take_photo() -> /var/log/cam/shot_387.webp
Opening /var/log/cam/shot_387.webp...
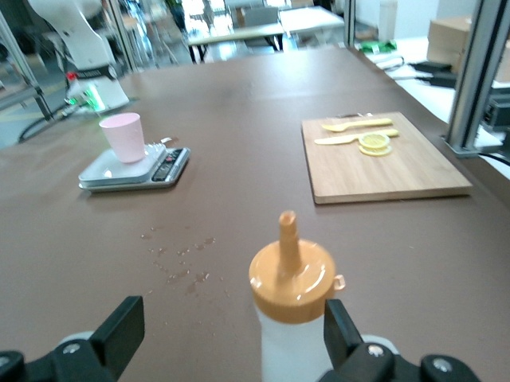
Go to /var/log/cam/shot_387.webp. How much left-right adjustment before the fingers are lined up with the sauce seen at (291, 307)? 3.0 centimeters to the right
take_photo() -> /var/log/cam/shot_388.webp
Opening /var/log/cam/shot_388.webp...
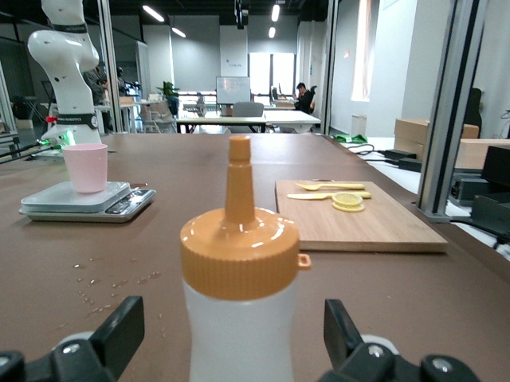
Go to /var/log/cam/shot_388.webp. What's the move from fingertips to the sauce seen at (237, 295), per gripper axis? 0.3 centimeters to the right, 2.5 centimeters up and 4.2 centimeters back
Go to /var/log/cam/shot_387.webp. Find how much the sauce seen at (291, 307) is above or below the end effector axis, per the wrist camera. 0.5 centimeters down
